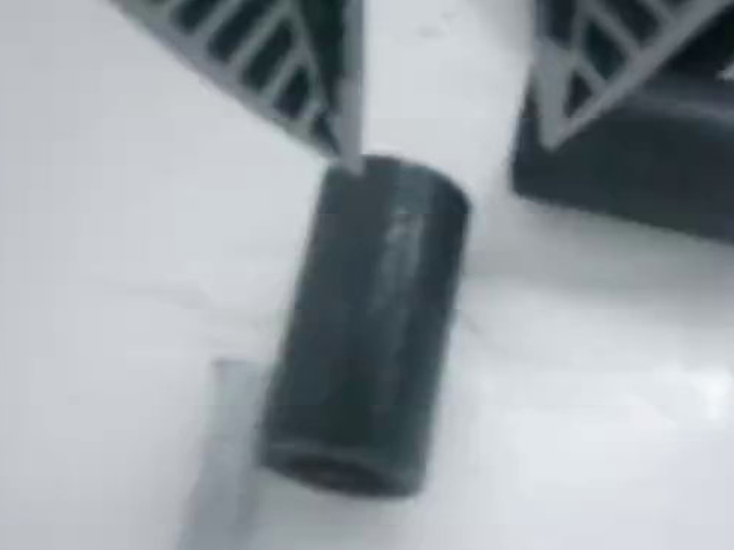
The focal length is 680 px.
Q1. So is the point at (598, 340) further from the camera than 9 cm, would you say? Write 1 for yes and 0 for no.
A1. 1

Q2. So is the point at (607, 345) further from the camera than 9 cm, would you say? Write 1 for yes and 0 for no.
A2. 1

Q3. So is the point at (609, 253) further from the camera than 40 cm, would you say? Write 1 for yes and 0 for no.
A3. 0

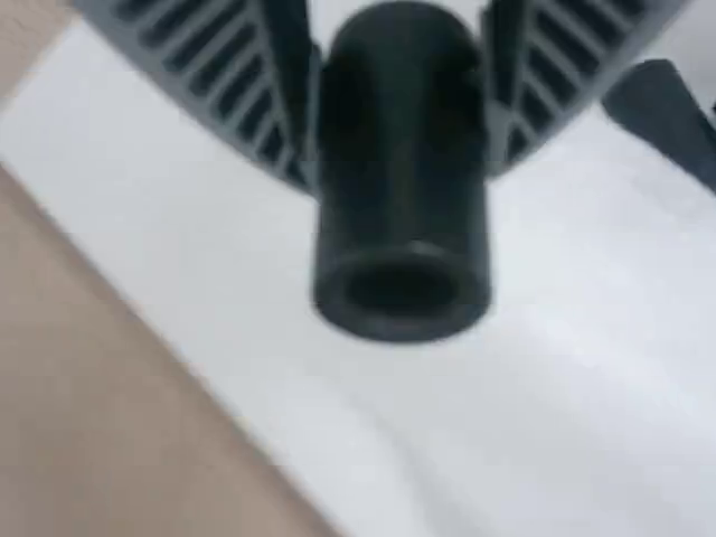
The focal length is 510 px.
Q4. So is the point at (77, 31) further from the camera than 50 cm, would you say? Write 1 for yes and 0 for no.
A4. 0

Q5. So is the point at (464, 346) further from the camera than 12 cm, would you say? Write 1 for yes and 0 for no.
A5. 1

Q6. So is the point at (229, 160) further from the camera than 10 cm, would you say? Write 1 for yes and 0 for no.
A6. 1

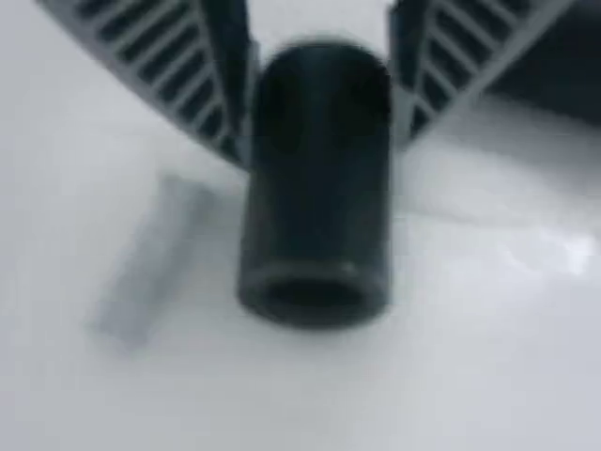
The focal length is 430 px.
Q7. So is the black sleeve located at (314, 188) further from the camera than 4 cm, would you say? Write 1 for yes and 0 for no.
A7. 1

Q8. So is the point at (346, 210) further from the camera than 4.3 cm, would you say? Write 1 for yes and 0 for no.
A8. 1

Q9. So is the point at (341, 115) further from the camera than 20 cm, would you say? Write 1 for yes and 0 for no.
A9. 0

